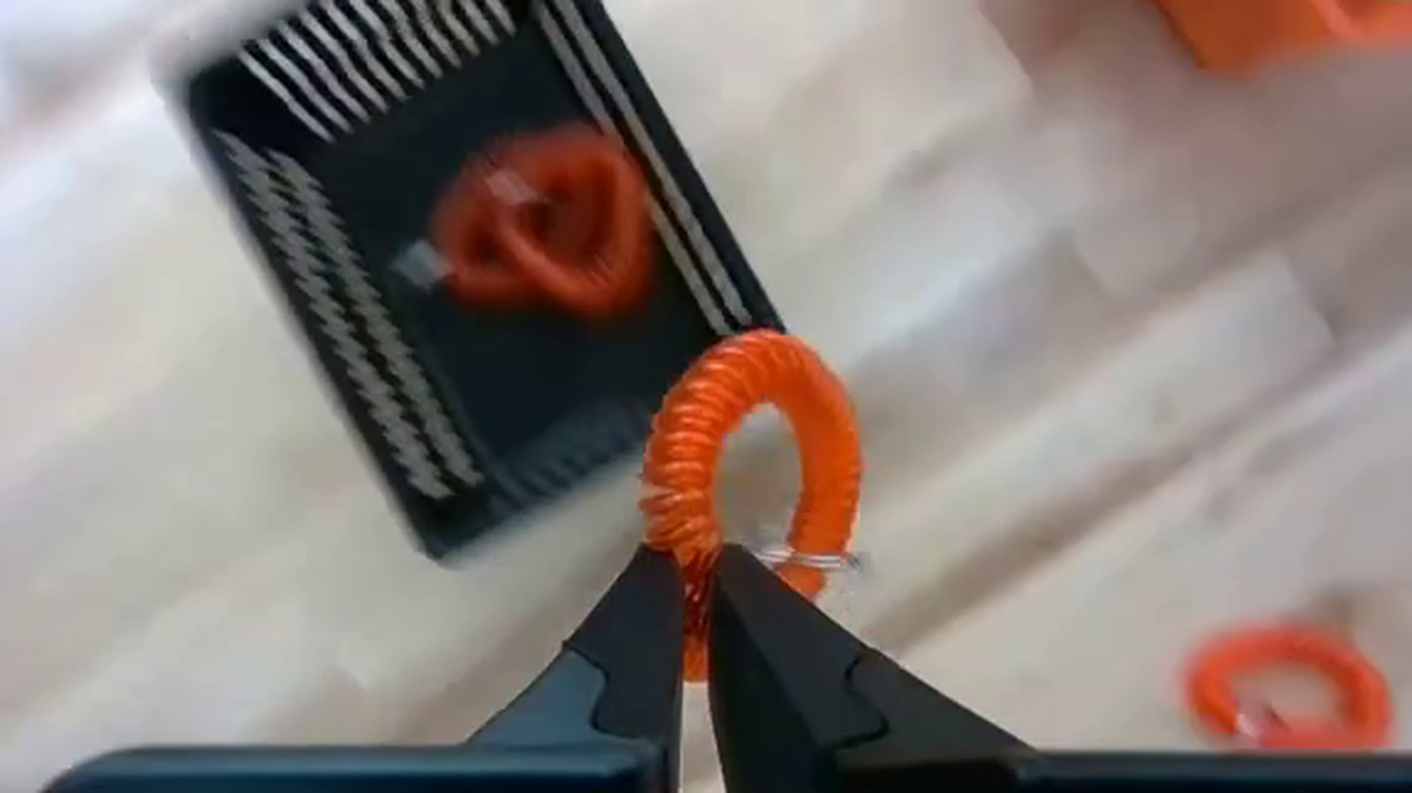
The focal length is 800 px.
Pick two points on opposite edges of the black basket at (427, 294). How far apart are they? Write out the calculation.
True size: about 11.3 cm
Opposite edges: (298, 320), (664, 116)
Size in pixels = sqrt((664 - 298)^2 + (320 - 116)^2) = 419 px
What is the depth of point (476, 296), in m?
0.26
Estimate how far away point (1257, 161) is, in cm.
24.9
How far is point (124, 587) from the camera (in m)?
0.28
